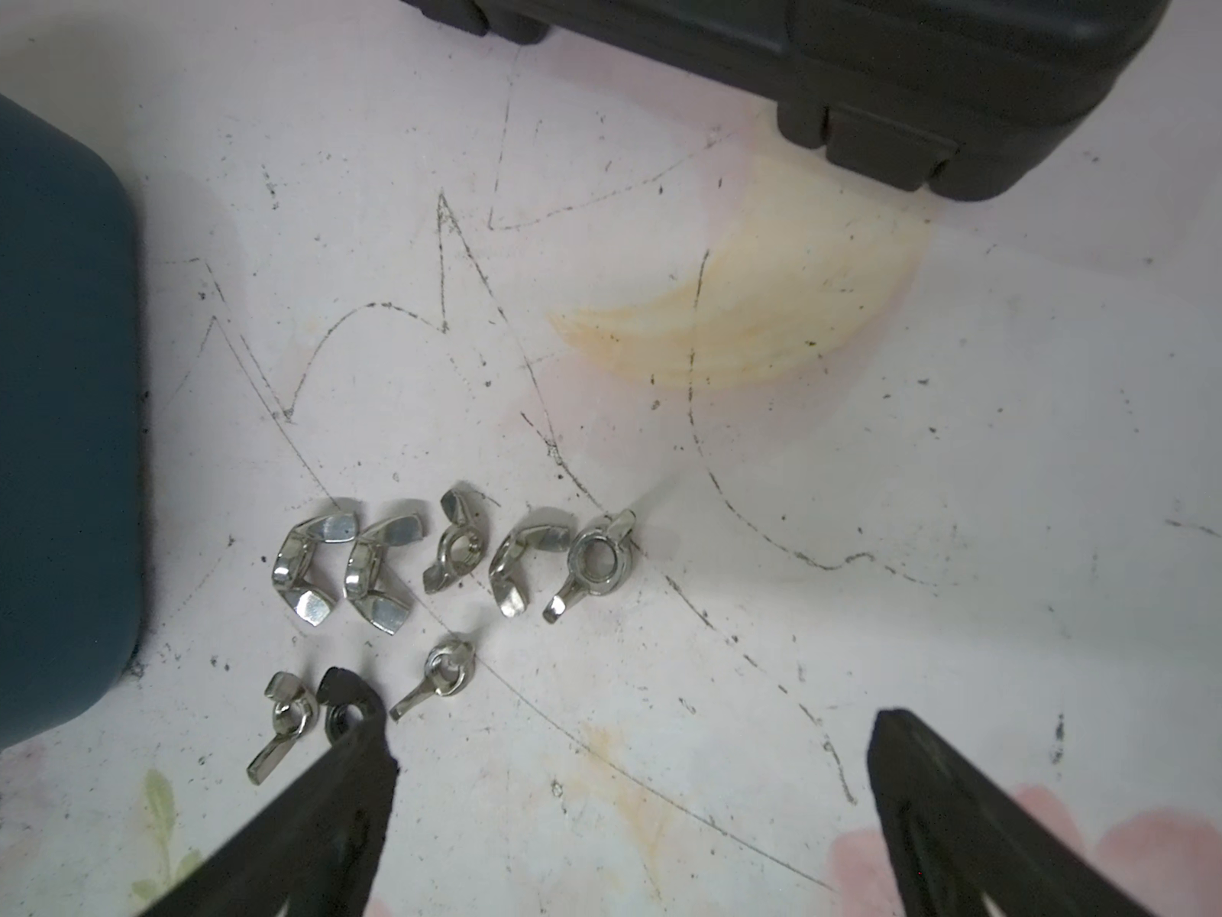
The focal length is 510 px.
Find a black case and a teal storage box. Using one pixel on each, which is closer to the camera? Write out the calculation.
Black case: at (939, 93), depth ≈ 11.8 cm
Teal storage box: at (22, 491), depth ≈ 15.8 cm
Depths: 11.8 < 15.8
Closer to the camera: black case
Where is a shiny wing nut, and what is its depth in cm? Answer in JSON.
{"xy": [328, 529], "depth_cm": 18.3}
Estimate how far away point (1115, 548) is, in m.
0.14
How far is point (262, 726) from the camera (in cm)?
19.2
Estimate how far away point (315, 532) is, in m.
0.18
